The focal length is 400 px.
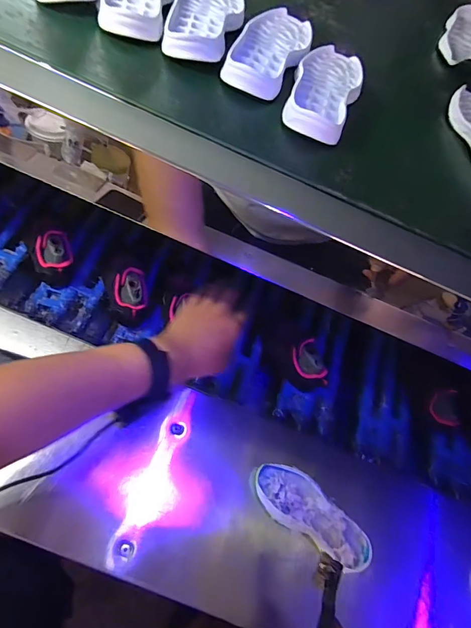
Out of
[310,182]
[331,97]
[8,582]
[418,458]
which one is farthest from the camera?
[418,458]

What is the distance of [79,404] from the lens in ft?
1.281

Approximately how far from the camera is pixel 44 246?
0.609 meters

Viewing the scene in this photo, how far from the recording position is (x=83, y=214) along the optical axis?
714 mm

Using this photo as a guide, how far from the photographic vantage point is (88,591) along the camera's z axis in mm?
1049

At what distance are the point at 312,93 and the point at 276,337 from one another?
39.3cm

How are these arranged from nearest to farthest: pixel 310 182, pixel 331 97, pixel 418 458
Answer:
pixel 310 182
pixel 331 97
pixel 418 458

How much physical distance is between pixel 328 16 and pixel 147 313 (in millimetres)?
489

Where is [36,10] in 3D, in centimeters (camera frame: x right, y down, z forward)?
(-18.4, -28.0, 36.9)

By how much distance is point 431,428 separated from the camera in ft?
2.306

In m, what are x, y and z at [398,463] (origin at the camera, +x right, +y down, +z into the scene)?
(0.271, 0.248, 0.660)

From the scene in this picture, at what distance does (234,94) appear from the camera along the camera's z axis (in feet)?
1.248

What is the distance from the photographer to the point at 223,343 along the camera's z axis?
50.9 cm

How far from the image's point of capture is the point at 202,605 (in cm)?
46.8

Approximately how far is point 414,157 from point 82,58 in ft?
1.131

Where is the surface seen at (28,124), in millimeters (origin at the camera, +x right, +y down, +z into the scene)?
(-411, -377, 792)

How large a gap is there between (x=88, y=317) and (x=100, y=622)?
898 millimetres

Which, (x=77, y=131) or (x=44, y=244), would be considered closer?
(x=44, y=244)

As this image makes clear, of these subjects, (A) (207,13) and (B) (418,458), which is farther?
(B) (418,458)

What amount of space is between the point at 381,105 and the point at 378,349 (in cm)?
44.2

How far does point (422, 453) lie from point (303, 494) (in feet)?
0.957

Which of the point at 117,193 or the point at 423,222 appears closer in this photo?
the point at 423,222

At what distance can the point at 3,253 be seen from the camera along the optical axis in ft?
2.132
